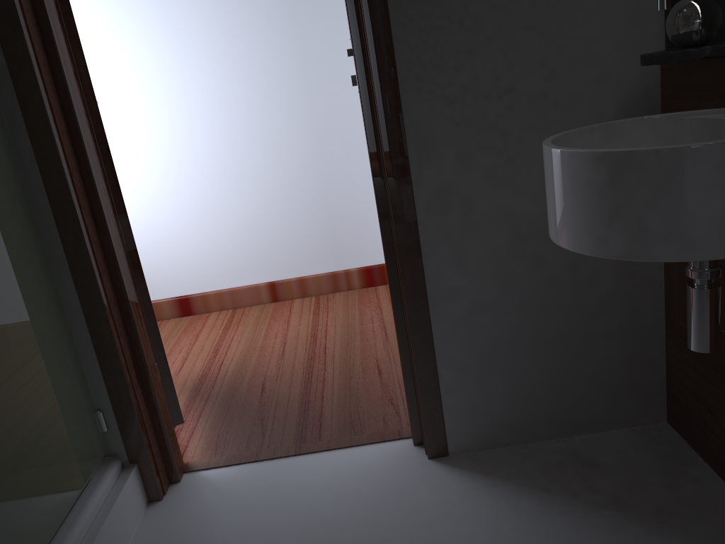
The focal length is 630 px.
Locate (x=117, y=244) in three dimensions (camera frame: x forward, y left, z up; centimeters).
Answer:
(165, 64, 7)

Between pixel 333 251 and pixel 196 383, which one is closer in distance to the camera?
pixel 196 383

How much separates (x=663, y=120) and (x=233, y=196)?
7.39 ft

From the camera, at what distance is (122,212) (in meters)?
1.69

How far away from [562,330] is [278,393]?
106 centimetres

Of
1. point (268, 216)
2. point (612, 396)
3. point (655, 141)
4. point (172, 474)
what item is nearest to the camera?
point (655, 141)

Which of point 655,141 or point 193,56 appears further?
point 193,56

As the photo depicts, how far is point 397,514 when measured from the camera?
1.54 meters

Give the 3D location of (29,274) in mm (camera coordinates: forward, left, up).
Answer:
(1439, 763, -6)

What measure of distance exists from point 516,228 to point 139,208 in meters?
2.15

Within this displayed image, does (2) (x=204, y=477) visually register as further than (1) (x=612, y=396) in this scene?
Yes

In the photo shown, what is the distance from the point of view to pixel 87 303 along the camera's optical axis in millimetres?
1578

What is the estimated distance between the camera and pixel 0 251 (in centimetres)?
134

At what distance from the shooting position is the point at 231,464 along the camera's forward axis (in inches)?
73.3

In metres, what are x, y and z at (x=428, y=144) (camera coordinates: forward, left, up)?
(1.49, -0.16, 0.30)

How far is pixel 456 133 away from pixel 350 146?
1.61m

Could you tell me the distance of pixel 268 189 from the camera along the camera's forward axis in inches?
122

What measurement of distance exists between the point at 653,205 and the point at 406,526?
0.97 metres

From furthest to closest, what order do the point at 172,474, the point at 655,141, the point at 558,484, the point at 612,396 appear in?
the point at 172,474 > the point at 612,396 > the point at 558,484 > the point at 655,141

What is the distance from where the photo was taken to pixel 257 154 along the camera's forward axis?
10.00 ft

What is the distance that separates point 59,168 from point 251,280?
1.78 meters

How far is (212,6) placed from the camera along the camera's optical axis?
2849mm

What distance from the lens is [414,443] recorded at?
1.81 m
